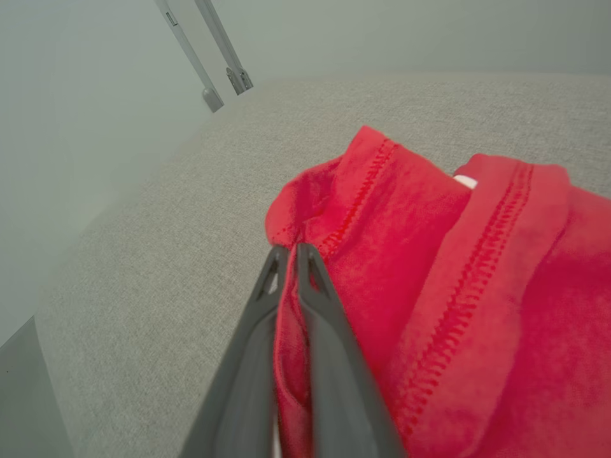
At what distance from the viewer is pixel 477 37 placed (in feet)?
1.79

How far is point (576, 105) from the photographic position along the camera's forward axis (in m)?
0.26

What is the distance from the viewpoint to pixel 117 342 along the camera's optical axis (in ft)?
0.83

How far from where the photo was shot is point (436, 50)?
0.60 m

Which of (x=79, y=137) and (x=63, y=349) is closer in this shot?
(x=63, y=349)

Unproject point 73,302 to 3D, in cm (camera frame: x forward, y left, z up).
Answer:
(30.8, 24.4, -7.8)

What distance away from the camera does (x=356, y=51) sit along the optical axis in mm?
713

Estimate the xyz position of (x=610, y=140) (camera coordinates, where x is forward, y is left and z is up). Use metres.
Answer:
(0.229, -0.217, 0.063)

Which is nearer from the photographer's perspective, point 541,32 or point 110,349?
point 110,349

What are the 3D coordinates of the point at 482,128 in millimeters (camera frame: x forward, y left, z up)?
(277, -151, 86)

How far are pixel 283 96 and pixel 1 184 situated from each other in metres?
0.57

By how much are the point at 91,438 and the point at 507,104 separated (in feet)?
1.45

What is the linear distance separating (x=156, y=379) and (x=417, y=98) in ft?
1.19

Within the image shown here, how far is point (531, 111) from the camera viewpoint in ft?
0.92

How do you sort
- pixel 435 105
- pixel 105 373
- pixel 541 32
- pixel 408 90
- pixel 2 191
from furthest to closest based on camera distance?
pixel 2 191 > pixel 541 32 > pixel 408 90 > pixel 435 105 > pixel 105 373

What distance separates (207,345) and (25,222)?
0.63 meters

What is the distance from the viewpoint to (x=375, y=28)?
0.65 meters

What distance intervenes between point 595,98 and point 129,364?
1.359 feet

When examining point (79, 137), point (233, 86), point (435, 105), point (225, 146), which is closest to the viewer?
point (435, 105)

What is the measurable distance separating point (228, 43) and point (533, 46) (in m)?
0.82

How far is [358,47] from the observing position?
2.304ft

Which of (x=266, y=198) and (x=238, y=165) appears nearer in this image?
(x=266, y=198)

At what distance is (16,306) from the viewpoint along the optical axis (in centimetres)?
58.5
